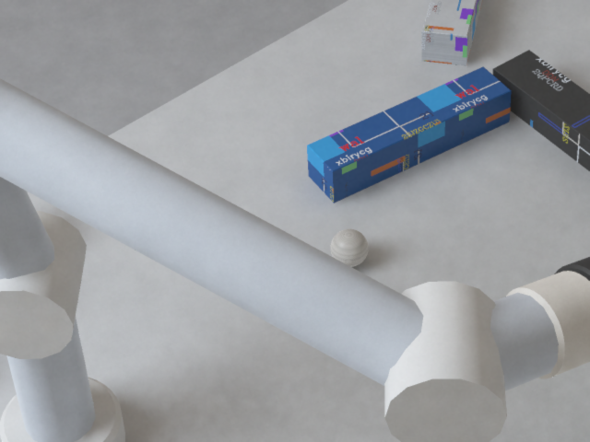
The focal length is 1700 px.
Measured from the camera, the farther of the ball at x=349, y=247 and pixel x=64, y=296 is the ball at x=349, y=247.
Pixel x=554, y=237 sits 151 cm from the camera.
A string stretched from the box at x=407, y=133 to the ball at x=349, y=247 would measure 14 cm.
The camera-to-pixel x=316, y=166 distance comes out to 155 cm.
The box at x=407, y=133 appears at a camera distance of 155 cm.
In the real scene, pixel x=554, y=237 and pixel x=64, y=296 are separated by 50 cm, point to point.
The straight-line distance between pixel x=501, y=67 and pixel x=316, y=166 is 21 cm.
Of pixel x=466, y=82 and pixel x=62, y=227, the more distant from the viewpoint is pixel x=466, y=82.
